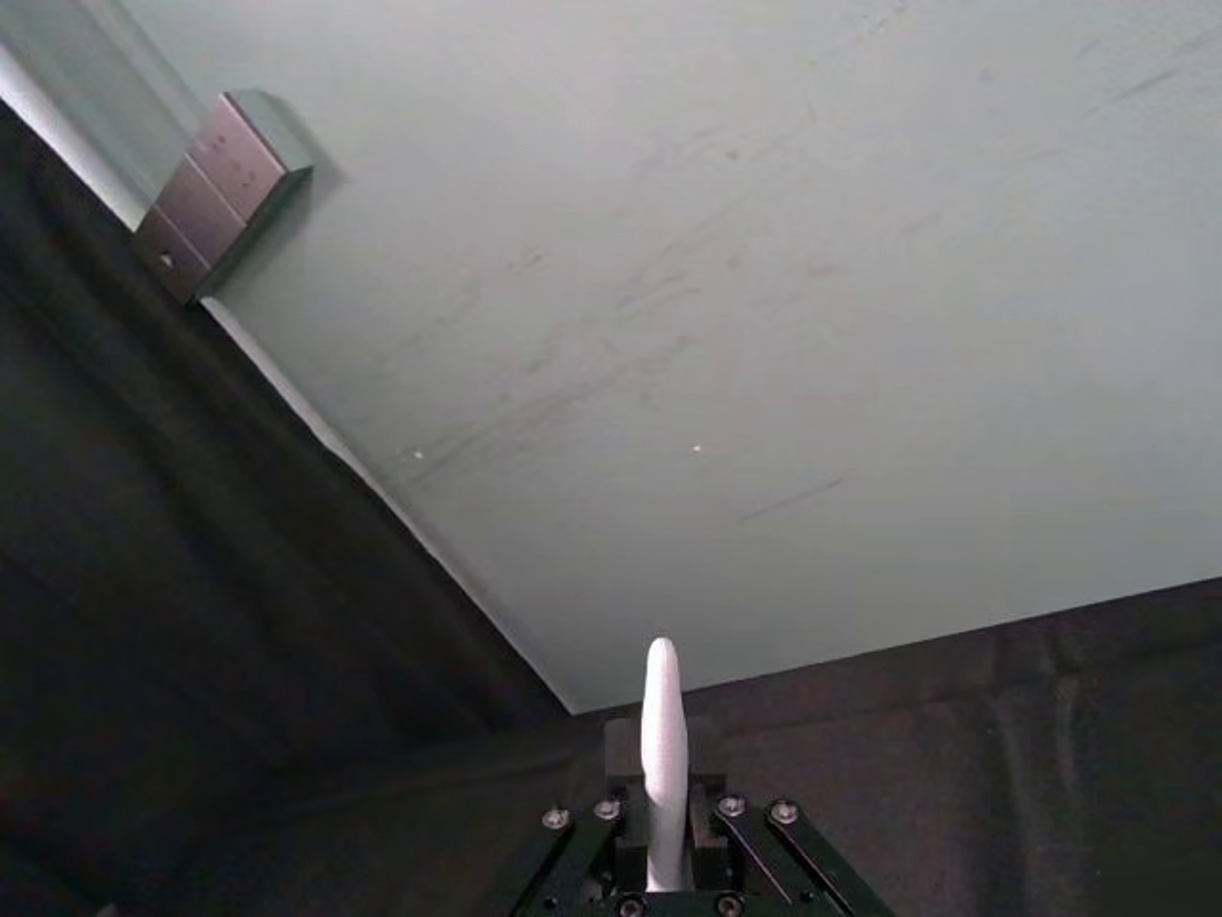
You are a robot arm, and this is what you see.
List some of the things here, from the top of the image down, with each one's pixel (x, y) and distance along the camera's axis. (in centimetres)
metal block: [243, 149]; 71.2 cm
metal block: [199, 213]; 77.8 cm
metal block: [159, 245]; 82.8 cm
black curtain: [201, 602]; 86.7 cm
black curtain: [1064, 763]; 29.1 cm

